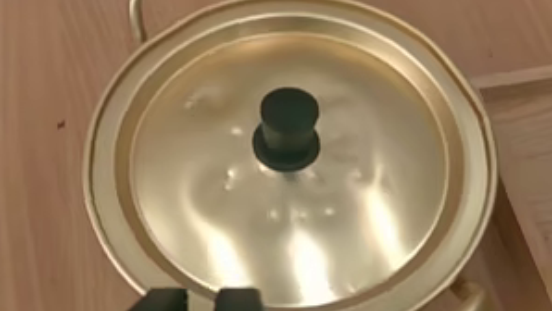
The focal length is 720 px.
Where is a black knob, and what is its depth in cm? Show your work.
Location: (288, 139)
Opposite edges: (287, 87), (287, 171)
Size in pixels = 171 - 87 = 84 px
Physical size ≈ 3.3 cm
Distance = focal length × physical size / size in pixels = 720 × 3.3 / 84 = 28.3 cm
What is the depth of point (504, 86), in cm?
38.0
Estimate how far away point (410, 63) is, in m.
0.326
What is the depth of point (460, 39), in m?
0.429
